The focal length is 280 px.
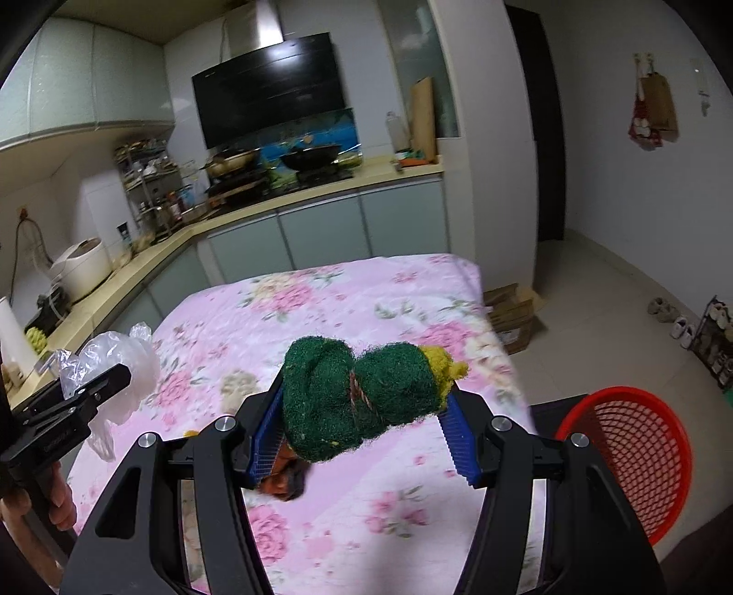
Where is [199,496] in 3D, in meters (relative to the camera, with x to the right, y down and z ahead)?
(-0.038, 0.045, 0.045)

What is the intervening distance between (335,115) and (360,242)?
0.86 meters

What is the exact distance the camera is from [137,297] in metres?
0.71

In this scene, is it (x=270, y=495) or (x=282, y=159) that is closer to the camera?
(x=270, y=495)

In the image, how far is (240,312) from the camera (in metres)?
0.51

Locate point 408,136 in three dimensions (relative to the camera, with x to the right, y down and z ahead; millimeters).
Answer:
(257, -944, 1413)

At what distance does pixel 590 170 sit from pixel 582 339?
4.547ft

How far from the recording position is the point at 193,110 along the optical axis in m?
1.21

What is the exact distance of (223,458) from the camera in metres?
0.06

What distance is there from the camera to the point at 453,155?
37.76 inches

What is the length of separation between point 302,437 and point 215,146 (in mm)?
1753

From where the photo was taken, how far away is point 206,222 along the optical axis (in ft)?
3.67

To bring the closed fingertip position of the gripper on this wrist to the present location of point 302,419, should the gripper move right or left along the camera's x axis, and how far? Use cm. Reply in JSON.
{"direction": "left", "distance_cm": 2.2}

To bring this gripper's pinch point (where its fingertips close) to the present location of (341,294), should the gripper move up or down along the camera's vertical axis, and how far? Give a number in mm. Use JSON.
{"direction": "up", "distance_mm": 46}

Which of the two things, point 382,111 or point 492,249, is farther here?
point 382,111

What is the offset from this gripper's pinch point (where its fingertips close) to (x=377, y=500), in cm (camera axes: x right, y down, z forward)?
(1.0, 13.3, 6.6)

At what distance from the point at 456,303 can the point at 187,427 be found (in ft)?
1.38

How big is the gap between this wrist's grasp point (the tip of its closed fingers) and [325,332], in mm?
291

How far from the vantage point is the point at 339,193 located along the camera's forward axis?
1.14 metres

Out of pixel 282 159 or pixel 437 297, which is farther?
pixel 282 159

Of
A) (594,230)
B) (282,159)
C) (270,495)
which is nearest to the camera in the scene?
(270,495)

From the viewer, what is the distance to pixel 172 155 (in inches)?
52.14

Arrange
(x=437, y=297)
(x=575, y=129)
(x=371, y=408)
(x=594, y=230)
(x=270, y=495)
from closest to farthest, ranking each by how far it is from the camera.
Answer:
(x=371, y=408) → (x=270, y=495) → (x=437, y=297) → (x=575, y=129) → (x=594, y=230)

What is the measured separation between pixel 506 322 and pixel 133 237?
6.009 feet

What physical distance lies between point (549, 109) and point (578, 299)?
1.47 metres

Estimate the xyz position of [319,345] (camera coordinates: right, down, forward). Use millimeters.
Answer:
(-17, 17, 104)

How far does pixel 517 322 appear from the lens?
1041 mm
